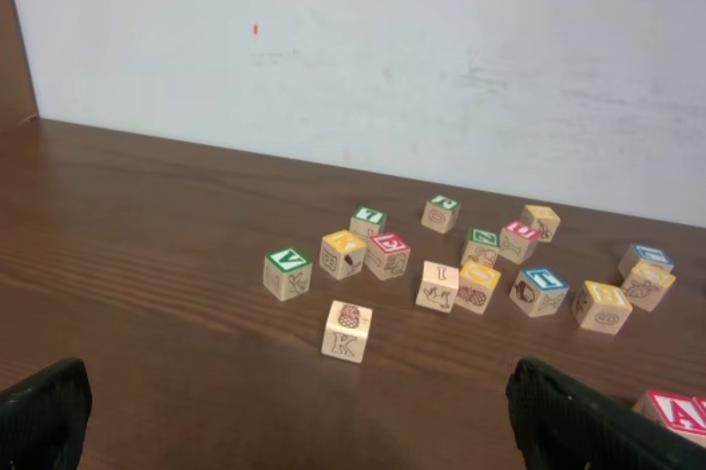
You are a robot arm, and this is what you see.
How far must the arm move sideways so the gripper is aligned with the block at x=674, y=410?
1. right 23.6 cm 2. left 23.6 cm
1

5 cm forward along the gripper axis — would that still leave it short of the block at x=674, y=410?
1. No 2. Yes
2

